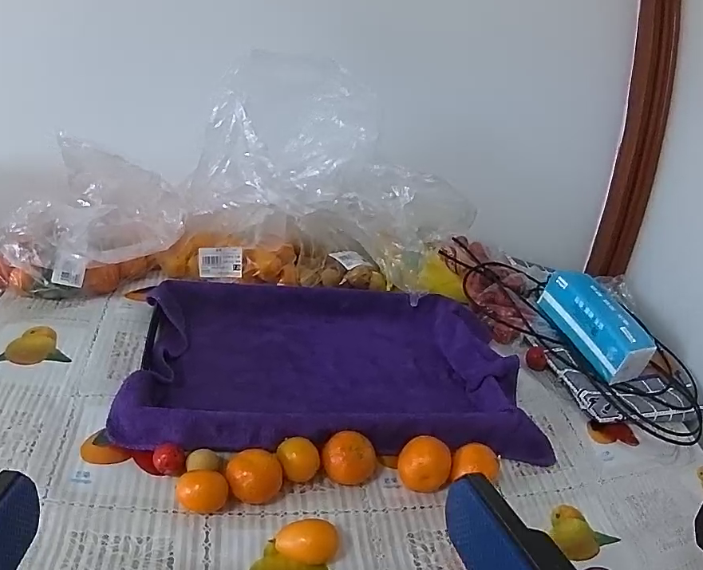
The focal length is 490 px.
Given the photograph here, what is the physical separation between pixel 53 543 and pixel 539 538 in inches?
12.21

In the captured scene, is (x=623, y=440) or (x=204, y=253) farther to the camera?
(x=204, y=253)

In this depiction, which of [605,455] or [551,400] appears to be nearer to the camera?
[605,455]

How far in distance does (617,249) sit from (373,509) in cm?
67.8

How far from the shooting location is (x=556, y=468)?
0.41 metres

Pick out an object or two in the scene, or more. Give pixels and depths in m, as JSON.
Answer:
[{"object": "purple towel", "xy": [315, 364], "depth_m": 0.477}, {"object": "blue box", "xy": [594, 333], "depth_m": 0.549}, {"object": "small red fruit", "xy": [167, 458], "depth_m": 0.322}]

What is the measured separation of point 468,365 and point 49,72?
621 millimetres

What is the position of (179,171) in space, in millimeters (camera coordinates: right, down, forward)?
(-226, -159, 625)

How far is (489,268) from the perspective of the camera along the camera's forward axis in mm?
651

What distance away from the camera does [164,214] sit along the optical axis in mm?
463

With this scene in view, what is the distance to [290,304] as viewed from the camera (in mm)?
539

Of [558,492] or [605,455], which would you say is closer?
[558,492]

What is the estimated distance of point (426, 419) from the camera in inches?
15.37

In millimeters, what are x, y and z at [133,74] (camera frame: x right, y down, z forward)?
(-264, -280, 547)

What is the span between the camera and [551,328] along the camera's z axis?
59.4cm

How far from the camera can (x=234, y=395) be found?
1.362 ft

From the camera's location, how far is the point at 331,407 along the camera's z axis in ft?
1.41

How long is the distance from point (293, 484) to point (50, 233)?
359mm
